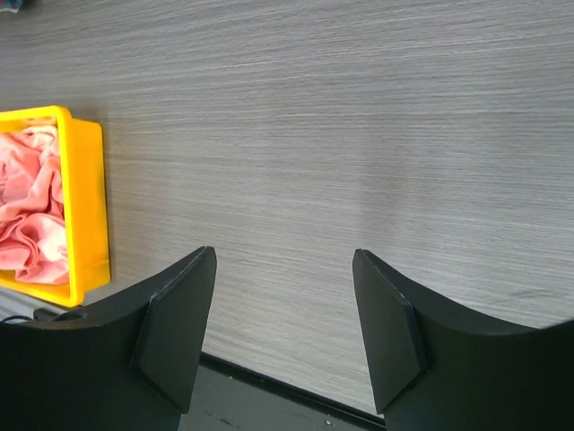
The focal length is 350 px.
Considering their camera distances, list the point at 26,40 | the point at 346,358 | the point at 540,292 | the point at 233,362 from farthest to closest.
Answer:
the point at 26,40, the point at 233,362, the point at 346,358, the point at 540,292

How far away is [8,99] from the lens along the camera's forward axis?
1.806 ft

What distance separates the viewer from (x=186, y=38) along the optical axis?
0.39 metres

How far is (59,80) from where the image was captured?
1.613 feet

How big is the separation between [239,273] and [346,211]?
0.14 meters

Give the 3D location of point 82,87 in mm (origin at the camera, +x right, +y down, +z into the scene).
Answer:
(-280, -173, 472)

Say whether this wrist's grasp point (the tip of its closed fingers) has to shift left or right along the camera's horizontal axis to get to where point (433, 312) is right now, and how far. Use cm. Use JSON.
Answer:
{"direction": "right", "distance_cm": 3.7}

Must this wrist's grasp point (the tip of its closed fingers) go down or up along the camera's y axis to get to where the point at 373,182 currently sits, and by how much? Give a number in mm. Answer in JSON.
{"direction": "up", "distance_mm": 47}

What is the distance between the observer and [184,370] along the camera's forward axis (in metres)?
0.11

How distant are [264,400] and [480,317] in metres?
0.37

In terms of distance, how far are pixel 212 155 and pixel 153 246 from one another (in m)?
0.15

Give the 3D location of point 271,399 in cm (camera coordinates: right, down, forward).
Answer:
(-1.9, 20.5, 39.0)

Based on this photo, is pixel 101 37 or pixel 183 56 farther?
pixel 101 37

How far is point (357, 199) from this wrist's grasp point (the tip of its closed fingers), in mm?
187

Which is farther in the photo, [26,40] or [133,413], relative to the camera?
[26,40]

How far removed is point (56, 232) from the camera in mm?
478

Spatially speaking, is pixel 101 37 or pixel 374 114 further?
pixel 101 37

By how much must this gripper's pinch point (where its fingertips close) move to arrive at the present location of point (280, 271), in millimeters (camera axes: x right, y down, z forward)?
(-6, 41, 217)

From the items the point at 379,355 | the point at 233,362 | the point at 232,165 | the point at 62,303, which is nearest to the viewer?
the point at 379,355

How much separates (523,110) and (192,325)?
0.897ft

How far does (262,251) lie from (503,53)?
27.2cm

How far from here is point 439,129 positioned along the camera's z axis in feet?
0.93

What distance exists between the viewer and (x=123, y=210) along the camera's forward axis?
1.518ft

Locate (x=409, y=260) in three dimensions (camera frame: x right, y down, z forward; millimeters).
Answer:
(106, 40, 307)

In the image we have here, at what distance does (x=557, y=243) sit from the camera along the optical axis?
0.26 meters

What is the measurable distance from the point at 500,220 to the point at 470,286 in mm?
59

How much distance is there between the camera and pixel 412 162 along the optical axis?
0.30 meters
